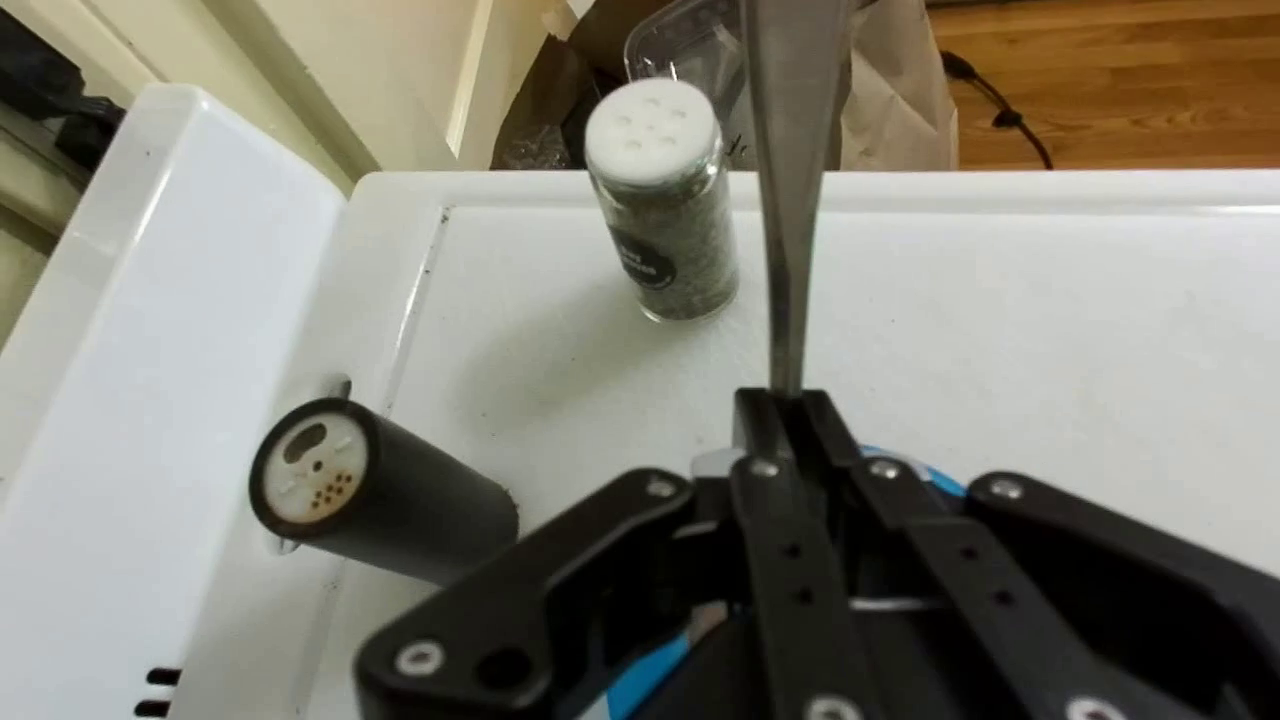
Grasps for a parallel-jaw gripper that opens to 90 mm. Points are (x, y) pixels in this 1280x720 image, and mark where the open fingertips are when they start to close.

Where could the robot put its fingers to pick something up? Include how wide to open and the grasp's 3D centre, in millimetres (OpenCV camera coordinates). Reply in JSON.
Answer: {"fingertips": [[322, 593], [430, 404]], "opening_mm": 60, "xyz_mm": [-78, 39, 213]}

